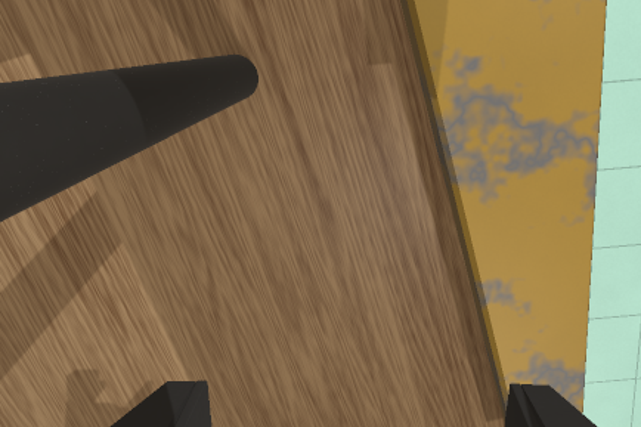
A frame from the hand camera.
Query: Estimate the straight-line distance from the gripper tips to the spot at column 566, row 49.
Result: The gap from the gripper tips to the spot at column 566, row 49 is around 122mm.
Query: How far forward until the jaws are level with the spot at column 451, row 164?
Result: The spot at column 451, row 164 lies ahead of the gripper tips, along the gripper axis, by 74mm.
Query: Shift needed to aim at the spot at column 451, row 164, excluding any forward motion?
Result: Pointing the fingers straight at the spot at column 451, row 164 calls for a shift of 30mm to the right and 35mm up.
